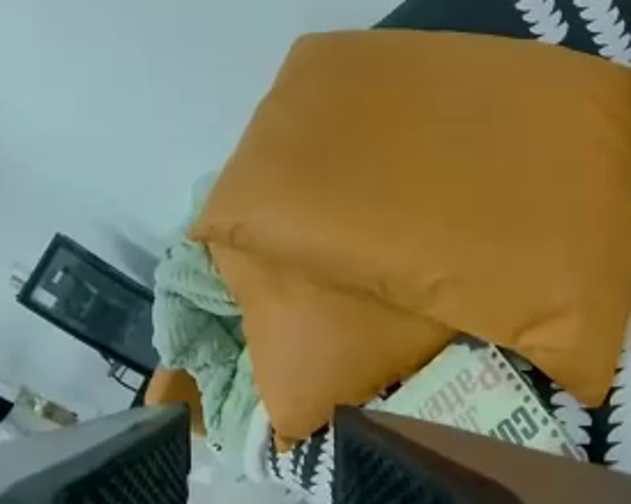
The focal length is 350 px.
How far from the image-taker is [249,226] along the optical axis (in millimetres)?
420

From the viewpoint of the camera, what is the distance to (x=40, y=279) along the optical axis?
1.268m

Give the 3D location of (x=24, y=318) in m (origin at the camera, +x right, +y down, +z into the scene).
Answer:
(-1.968, 0.487, 1.869)

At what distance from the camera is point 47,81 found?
2.587 ft

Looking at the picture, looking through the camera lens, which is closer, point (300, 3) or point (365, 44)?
point (365, 44)

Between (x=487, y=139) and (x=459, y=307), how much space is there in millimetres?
175

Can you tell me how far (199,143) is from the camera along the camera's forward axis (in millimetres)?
897

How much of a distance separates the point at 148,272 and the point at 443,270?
81.59 inches

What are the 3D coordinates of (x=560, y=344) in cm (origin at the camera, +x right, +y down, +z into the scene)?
(21.8, 8.1, 28.2)

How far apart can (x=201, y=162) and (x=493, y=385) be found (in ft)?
2.989

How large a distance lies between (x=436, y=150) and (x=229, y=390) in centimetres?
64.1

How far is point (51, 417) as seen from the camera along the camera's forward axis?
1924 millimetres

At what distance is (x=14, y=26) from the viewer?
2.041 feet

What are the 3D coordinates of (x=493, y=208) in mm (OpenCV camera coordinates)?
(170, -40, 321)

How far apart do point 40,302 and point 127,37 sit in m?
1.286

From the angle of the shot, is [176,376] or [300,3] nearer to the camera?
[300,3]

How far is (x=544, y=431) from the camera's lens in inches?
11.67

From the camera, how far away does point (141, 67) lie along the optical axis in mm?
702

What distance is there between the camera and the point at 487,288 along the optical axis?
30.6 centimetres

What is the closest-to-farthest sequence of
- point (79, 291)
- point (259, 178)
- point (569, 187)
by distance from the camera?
point (569, 187), point (259, 178), point (79, 291)

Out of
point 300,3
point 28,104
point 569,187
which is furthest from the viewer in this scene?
point 28,104

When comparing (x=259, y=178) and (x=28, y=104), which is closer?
(x=259, y=178)

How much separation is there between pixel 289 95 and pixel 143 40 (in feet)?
1.478
